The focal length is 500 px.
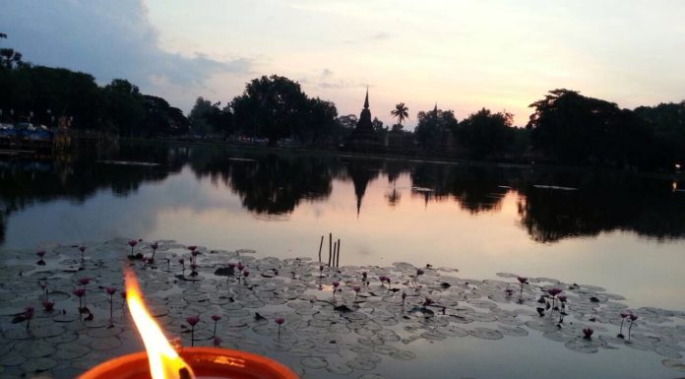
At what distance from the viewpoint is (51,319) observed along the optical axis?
22.6 feet

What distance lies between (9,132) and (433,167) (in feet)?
152

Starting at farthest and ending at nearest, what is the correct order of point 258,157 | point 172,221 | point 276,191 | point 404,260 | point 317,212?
1. point 258,157
2. point 276,191
3. point 317,212
4. point 172,221
5. point 404,260

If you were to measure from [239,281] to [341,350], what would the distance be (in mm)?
3366

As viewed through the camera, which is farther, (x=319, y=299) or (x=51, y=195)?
(x=51, y=195)

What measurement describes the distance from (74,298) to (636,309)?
34.0 ft

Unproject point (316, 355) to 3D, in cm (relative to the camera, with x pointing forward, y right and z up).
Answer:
(656, -34, -218)

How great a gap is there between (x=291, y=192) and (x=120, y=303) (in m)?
17.9

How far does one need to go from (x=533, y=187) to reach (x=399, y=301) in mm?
34701

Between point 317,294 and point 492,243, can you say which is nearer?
point 317,294

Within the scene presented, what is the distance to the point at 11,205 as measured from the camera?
15.7 metres

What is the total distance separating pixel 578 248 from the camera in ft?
54.3

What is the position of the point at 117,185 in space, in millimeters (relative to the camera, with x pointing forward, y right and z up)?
(23016, -10360, 181)

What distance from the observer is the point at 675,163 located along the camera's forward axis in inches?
3142

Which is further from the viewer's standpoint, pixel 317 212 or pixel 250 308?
pixel 317 212

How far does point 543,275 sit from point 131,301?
12.2 metres

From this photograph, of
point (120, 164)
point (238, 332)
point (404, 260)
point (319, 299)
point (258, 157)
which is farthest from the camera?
point (258, 157)

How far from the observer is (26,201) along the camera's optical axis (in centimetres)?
1669

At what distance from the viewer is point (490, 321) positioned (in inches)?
337

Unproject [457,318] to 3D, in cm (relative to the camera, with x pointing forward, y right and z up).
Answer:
(851, 195, -220)

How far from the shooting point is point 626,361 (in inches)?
290

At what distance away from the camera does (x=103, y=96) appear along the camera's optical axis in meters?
70.9

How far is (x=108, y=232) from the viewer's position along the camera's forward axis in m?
13.3
